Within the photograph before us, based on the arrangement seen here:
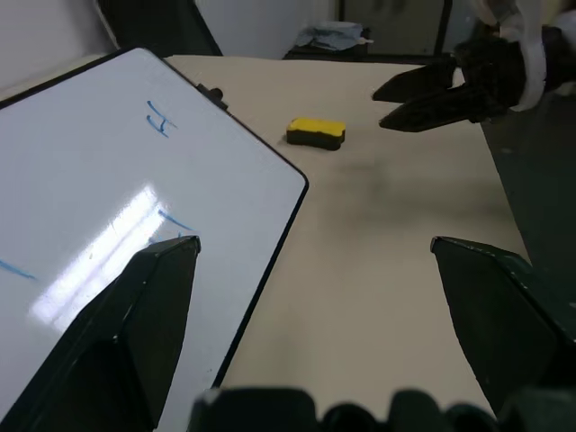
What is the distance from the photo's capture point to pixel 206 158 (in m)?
0.283

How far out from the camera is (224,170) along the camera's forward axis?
289mm

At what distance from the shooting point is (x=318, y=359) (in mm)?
221

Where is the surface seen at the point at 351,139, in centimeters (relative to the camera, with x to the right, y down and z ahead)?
(7.8, -9.8, 44.1)

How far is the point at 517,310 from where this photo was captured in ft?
0.217

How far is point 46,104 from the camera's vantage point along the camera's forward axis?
224 mm

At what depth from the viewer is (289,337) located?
23.2 cm

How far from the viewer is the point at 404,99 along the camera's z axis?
13.96 inches

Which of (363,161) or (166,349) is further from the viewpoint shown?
(363,161)

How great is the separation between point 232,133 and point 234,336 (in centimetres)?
18.0

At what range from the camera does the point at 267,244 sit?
0.896 ft

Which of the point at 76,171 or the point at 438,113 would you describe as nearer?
the point at 76,171

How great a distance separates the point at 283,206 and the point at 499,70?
203 millimetres

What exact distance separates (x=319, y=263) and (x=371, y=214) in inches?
3.08

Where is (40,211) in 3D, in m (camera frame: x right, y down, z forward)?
(-0.134, -0.004, 0.190)

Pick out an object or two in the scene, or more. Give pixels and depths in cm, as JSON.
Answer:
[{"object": "board", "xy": [107, 181], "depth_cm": 22.3}, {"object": "eraser", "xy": [315, 133], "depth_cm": 42.6}]

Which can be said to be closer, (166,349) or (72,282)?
(166,349)

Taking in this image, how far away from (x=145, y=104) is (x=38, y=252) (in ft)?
0.469
